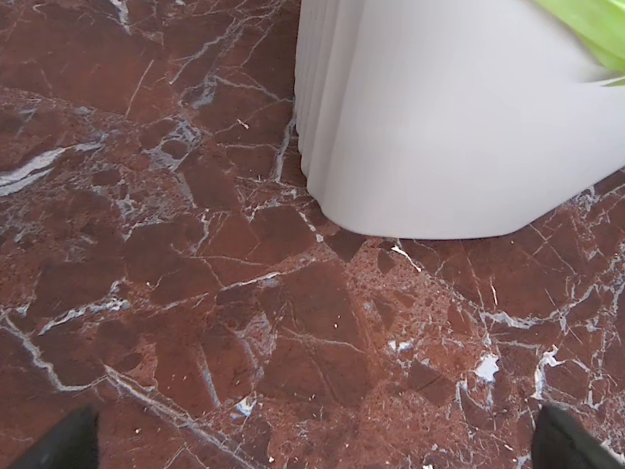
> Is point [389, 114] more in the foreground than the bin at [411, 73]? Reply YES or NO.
NO
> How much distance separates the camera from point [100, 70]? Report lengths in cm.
39.1 centimeters
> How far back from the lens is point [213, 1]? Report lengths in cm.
43.8 centimeters
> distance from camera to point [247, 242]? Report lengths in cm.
36.1 centimeters
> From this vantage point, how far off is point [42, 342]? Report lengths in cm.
31.7 centimeters
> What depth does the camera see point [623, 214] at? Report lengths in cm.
42.9 centimeters
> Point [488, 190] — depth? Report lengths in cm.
27.9 centimeters
